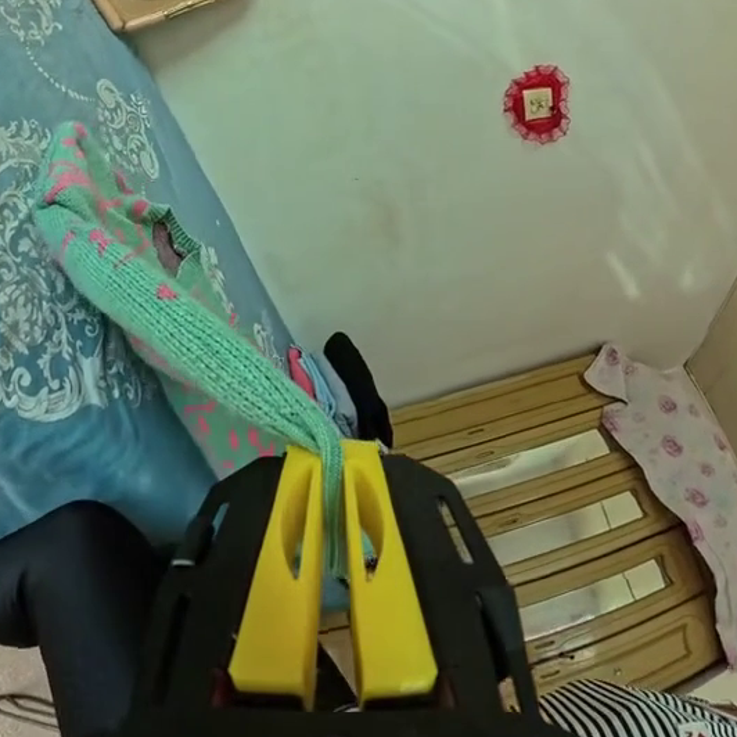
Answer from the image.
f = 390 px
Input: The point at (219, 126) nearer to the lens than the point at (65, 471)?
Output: No
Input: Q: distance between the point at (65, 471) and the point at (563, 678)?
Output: 2.10 m
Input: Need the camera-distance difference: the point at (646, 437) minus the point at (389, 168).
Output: 0.60 m
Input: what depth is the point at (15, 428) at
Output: 0.29 m
